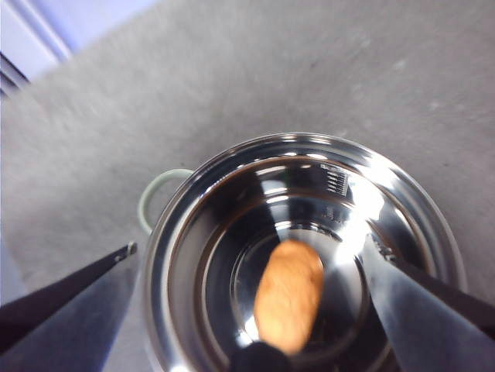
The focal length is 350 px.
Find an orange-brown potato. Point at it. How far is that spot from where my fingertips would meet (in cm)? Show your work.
Where the fingertips would meet: at (253, 252), depth ≈ 13.4 cm
Orange-brown potato: at (291, 284), depth ≈ 28.5 cm
Ahead = object depth - fingertip depth = 28.5 - 13.4 = 15.1 cm
Right of the fingertips ≈ 3.1 cm
Down from the fingertips ≈ 5.6 cm
Straight-line distance = √(ahead² + right² + down²) = √(15.1² + 3.1² + 5.6²) = 16.4 cm
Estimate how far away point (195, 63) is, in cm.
55.8
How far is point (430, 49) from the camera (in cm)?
50.3
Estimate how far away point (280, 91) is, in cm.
51.0
